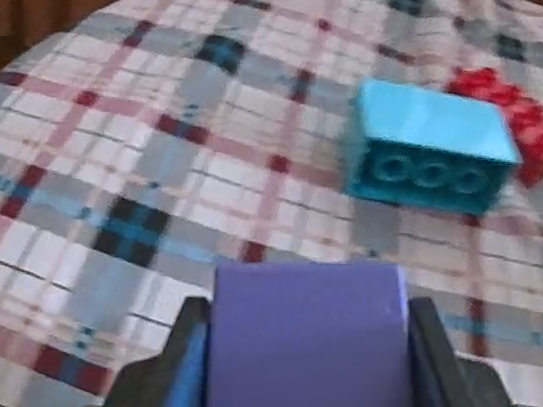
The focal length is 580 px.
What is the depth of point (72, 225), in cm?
17.7
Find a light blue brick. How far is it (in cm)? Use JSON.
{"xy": [419, 147], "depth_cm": 21.0}
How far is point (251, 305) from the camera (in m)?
0.110
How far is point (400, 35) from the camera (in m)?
0.320
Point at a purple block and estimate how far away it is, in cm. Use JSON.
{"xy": [310, 377], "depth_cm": 10.1}
